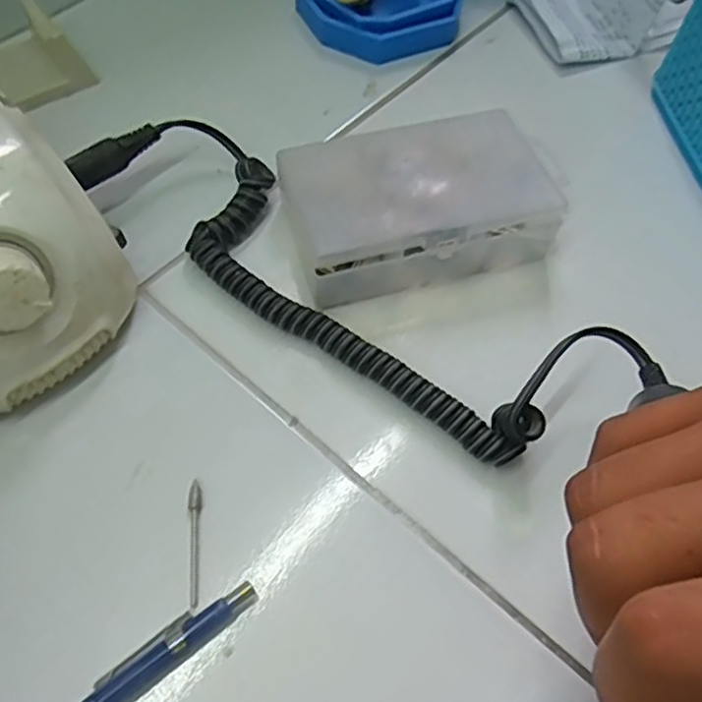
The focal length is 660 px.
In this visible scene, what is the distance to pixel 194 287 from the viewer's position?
0.299 m

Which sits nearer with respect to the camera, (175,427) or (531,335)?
(175,427)

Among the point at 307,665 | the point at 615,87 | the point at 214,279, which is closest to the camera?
the point at 307,665

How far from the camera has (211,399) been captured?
0.273m

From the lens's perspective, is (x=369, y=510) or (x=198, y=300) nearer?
(x=369, y=510)

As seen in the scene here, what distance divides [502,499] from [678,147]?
227 millimetres

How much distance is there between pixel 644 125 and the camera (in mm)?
368

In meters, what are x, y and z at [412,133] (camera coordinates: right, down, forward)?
(0.029, -0.101, 0.305)

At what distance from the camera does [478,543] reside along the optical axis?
24.8 cm

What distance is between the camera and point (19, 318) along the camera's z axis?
0.226 metres

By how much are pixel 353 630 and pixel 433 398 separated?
0.093 metres

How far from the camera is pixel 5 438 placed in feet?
0.836

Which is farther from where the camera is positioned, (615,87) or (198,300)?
(615,87)

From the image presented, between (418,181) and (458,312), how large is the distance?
6.2 cm

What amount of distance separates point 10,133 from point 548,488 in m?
0.245

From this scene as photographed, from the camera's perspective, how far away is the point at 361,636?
23.4cm

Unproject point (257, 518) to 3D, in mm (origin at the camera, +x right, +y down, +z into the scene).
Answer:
(-36, 64, 251)

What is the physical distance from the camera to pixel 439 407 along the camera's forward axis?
0.266 metres

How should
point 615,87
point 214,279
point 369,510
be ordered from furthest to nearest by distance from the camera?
point 615,87 > point 214,279 > point 369,510

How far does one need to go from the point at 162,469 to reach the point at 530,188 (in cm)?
20.1

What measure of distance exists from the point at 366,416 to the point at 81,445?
0.114m

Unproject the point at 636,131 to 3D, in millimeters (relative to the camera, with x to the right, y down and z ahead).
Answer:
(160, -123, 366)

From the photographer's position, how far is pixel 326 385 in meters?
0.276
